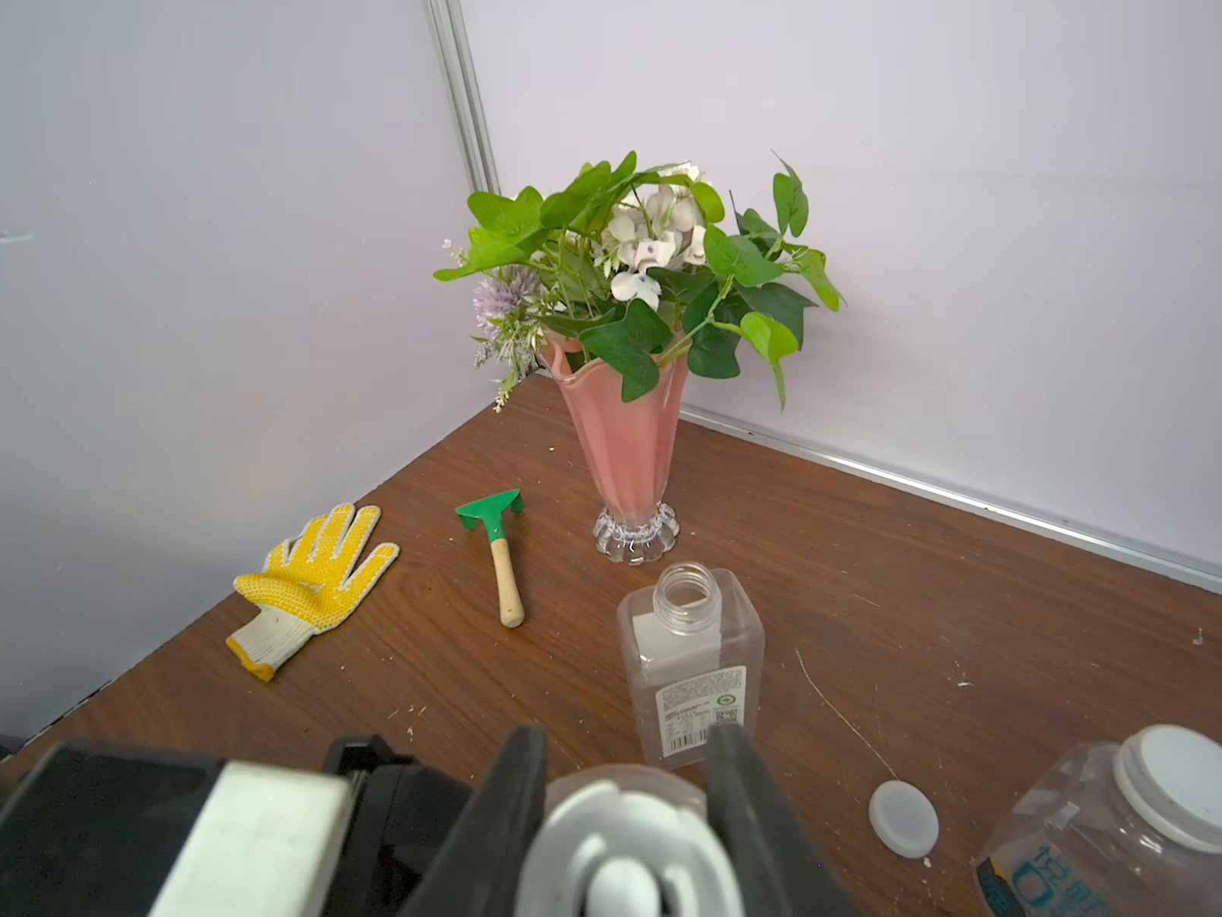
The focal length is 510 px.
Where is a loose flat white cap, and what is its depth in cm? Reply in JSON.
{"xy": [903, 818], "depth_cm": 34.1}
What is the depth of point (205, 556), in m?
0.591
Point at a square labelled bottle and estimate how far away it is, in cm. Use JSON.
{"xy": [692, 660], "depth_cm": 31.9}
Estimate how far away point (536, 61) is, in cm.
62.9
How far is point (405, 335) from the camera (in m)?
0.709
